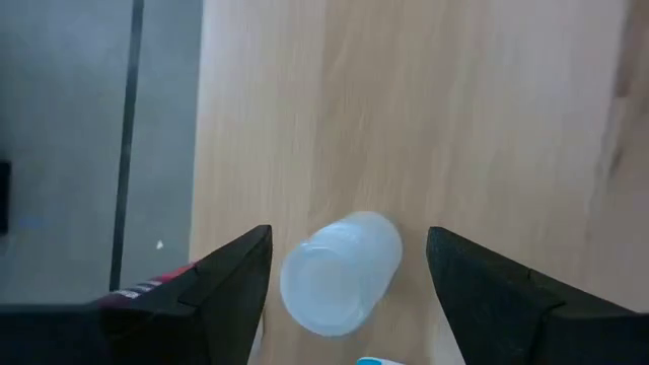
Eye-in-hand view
| range offset the spot at pixel (x=193, y=16) behind the white bottle seen at (x=340, y=272) | 116.0 cm |
| farther from lens, the spot at pixel (x=212, y=63) or the shelf seen at (x=456, y=122) | The spot at pixel (x=212, y=63) |
| how much farther the spot at pixel (x=68, y=44) is than the spot at pixel (x=505, y=232) | 139.3 cm |
| depth of the spot at pixel (x=328, y=211) | 17.4 cm |
| straight-line distance the spot at pixel (x=212, y=63) to the white bottle seen at (x=340, y=272) | 15.4 cm |
| sensor-to-spot at pixel (x=603, y=155) distance | 12.9 cm |
| lens-to-spot at pixel (x=263, y=283) distance | 9.3 cm |
